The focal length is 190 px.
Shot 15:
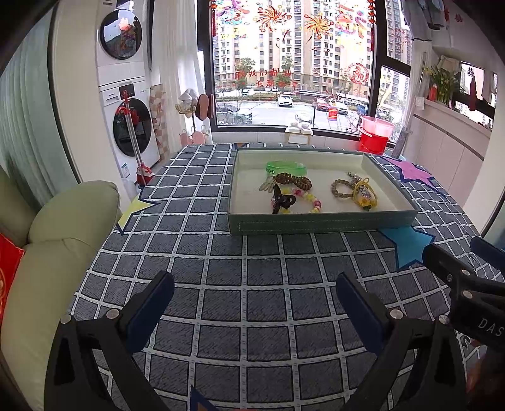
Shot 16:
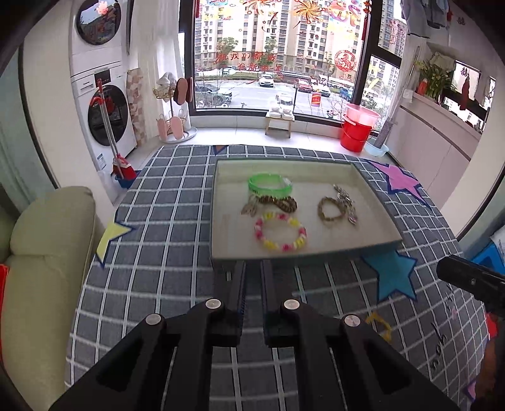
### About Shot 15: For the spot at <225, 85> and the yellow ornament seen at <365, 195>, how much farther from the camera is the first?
The depth of the spot at <225, 85> minus the depth of the yellow ornament seen at <365, 195> comes out to 1.395 m.

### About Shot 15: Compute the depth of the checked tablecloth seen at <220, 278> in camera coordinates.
The camera is separated from the checked tablecloth seen at <220, 278> by 0.195 m.

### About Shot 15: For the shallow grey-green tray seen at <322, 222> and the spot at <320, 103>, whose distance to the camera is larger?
Between the shallow grey-green tray seen at <322, 222> and the spot at <320, 103>, the more distant from the lens is the spot at <320, 103>.

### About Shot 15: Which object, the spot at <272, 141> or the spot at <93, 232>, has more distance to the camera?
Comparing how far the spot at <272, 141> and the spot at <93, 232> are from the camera, the farther is the spot at <272, 141>.

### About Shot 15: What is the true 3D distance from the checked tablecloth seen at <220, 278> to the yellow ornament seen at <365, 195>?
The Euclidean distance from the checked tablecloth seen at <220, 278> to the yellow ornament seen at <365, 195> measures 0.264 m.

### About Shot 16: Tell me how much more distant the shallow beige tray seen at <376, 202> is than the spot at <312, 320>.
Relative to the camera, the shallow beige tray seen at <376, 202> is deeper than the spot at <312, 320> by 0.267 m.

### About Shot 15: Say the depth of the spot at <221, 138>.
From the lens, the spot at <221, 138> is about 2.003 m away.

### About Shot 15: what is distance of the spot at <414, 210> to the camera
From where the picture was taken, the spot at <414, 210> is about 0.222 m away.

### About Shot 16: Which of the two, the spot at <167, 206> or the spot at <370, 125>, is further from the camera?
For the spot at <167, 206> versus the spot at <370, 125>, the deeper object is the spot at <370, 125>.

